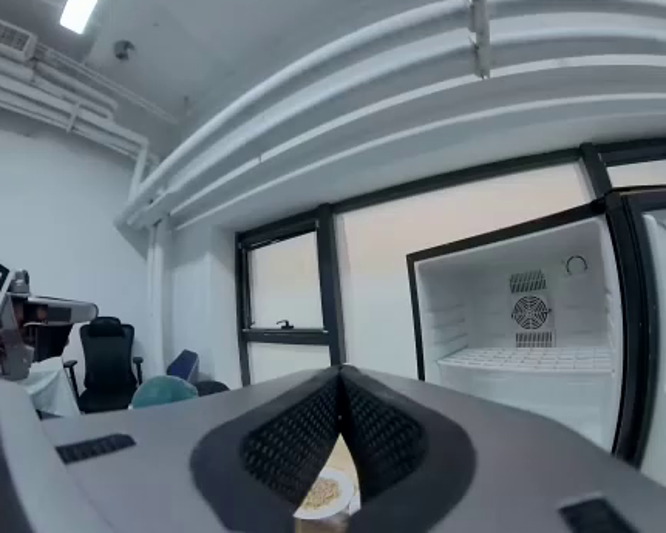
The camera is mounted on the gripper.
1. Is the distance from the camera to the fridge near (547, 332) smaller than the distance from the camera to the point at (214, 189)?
Yes
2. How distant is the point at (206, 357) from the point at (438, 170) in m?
2.04 m
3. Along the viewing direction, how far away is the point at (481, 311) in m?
0.56 m
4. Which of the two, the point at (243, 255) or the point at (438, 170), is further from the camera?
The point at (243, 255)
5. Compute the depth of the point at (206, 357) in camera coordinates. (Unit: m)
1.63 m
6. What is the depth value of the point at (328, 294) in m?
1.46 m
